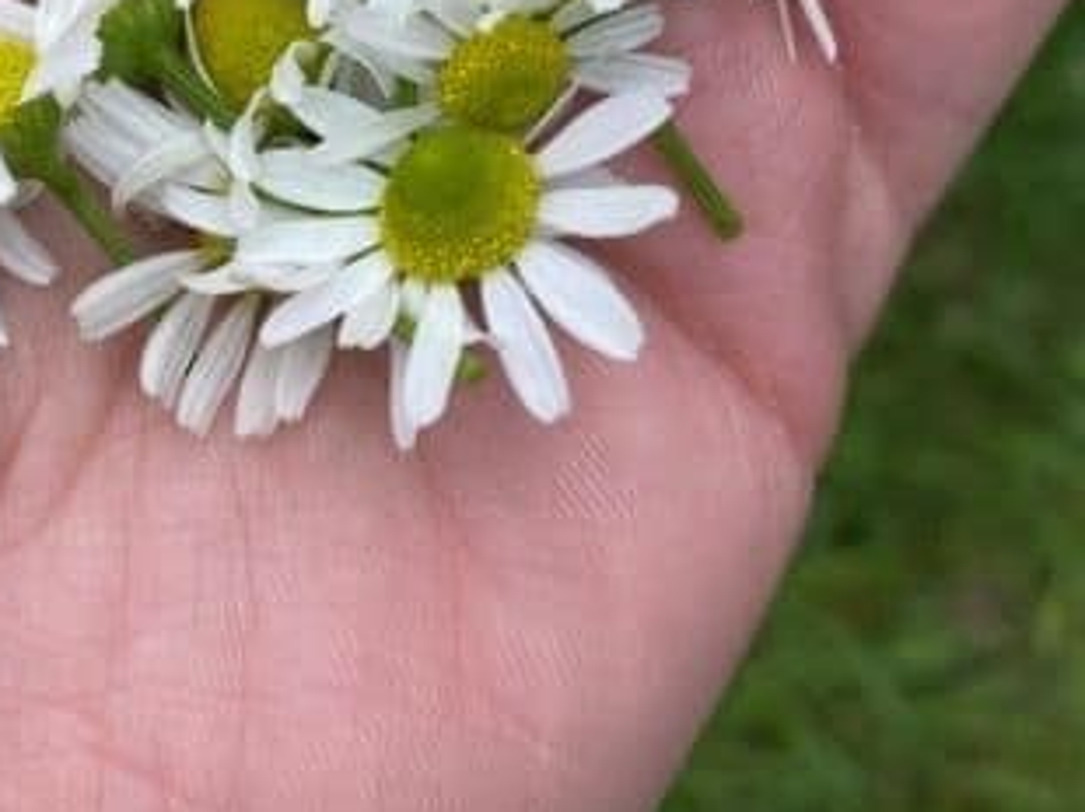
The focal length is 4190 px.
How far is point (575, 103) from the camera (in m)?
0.249
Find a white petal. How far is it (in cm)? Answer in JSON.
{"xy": [523, 348], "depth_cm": 24.1}
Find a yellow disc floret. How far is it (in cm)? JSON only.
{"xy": [460, 204], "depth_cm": 24.1}
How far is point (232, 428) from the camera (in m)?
0.245
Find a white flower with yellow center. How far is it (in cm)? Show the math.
Pixel: (456, 246)
Edge pixels: (236, 260), (670, 215)
Apparent size = sqrt((670 - 236)^2 + (260 - 215)^2) = 436 px
True size: about 2.5 cm
Depth = focal length * true size / apparent size = 4190 * 2.5 / 436 = 24.0 cm
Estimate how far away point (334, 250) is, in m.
0.243
